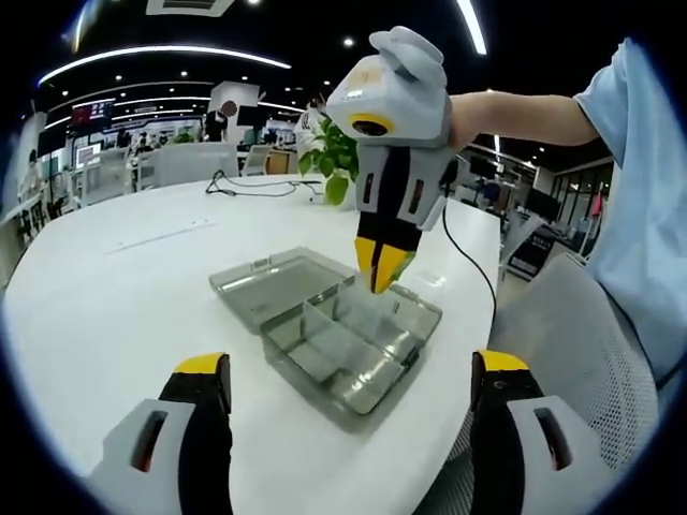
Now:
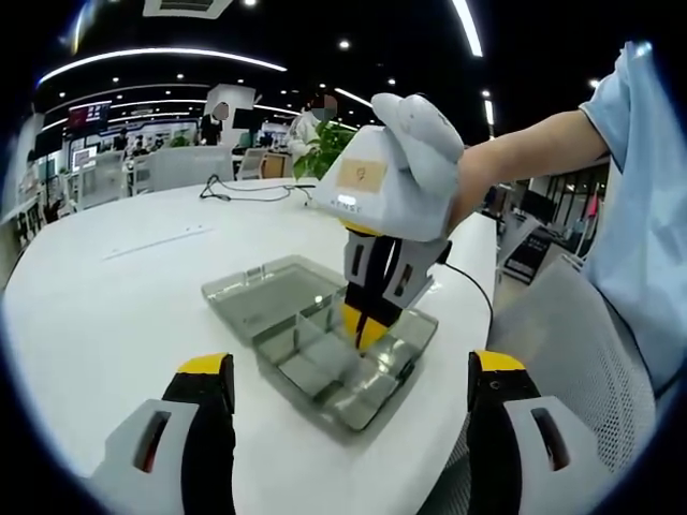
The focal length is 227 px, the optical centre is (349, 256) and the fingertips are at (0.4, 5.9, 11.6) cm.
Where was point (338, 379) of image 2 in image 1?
[344, 367]
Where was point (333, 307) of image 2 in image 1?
[339, 296]
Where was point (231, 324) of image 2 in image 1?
[239, 313]
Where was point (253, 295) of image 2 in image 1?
[260, 286]
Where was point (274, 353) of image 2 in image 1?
[281, 340]
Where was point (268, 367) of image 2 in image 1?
[276, 354]
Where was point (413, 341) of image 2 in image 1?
[418, 331]
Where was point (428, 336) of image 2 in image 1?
[433, 326]
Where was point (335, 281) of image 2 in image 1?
[341, 272]
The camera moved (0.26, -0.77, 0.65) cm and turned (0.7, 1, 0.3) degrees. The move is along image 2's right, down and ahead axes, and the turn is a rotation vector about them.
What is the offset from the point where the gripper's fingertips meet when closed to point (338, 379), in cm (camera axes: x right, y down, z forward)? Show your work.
Same point in image 1: (344, 367)
Lens distortion: too large to triangulate
Depth ≈ 19.7 cm
Right of the camera ≈ -1.0 cm
Down from the camera ≈ 12.0 cm
From the fingertips = (right, down, depth) - fingertips = (-1.0, 12.0, 19.7) - (0.4, 5.9, 11.6) = (-1.4, 6.1, 8.1) cm
Between the fingers? no
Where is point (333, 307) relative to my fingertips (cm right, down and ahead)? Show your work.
Same point in image 1: (339, 296)
Lens distortion: small
Corrected for the turn = (339, 296) rotated by (-0.7, -1, -0.3) degrees = (335, 299)
Disparity in y = 299 - 307 = -8 px, too small to triangulate
Depth ≈ 25.4 cm
Right of the camera = (x - centre x) · depth / focal length = (333 - 349) · 25.4 / 227 = -1.8 cm
Down from the camera = (y - centre y) · depth / focal length = (307 - 256) · 25.4 / 227 = 5.7 cm
From the fingertips = (right, down, depth) - fingertips = (-1.8, 5.7, 25.4) - (0.4, 5.9, 11.6) = (-2.2, -0.2, 13.8) cm
Between the fingers? no
